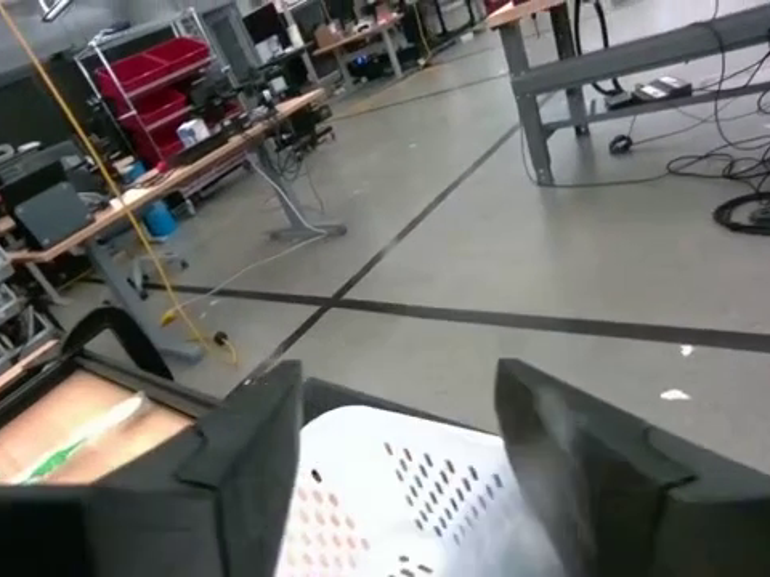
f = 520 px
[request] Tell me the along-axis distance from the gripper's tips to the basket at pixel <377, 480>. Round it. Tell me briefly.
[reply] Roughly 4 in ahead of the tips.
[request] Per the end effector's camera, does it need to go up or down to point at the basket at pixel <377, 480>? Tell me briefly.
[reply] In the picture, down.
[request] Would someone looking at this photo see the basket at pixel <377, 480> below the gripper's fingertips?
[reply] Yes.
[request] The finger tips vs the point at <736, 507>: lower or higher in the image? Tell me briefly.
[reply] In the image, the finger tips appear higher than the point at <736, 507>.
